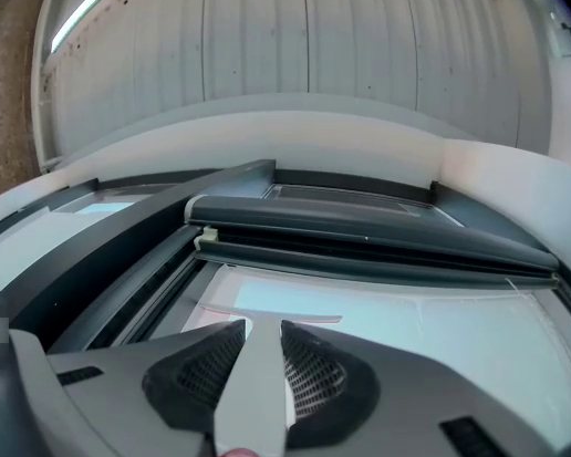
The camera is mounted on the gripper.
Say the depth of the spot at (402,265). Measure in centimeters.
15.4 centimeters
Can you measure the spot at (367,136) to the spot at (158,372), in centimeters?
96.9 centimeters
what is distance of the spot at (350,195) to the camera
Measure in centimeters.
78.6 centimeters
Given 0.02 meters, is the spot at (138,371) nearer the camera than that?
no
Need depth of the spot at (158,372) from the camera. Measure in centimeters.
3.7 centimeters
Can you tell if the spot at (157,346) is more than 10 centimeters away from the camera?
no
